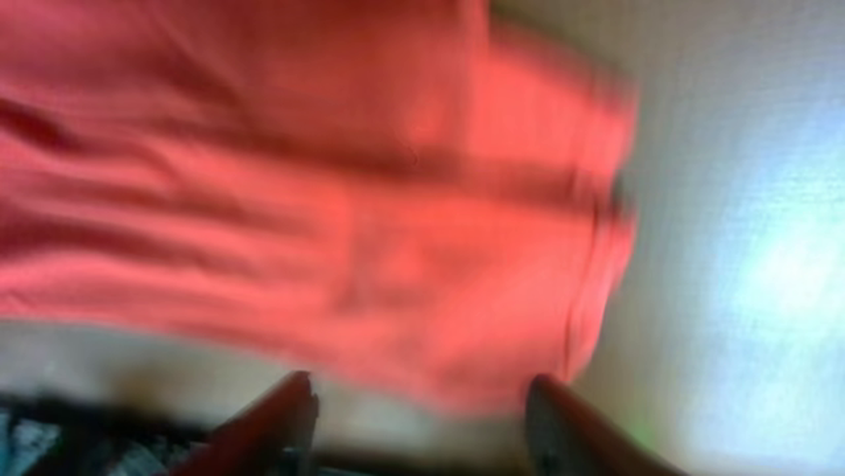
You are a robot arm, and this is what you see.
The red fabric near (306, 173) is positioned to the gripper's left.
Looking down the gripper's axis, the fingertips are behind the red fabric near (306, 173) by 4.1 in.
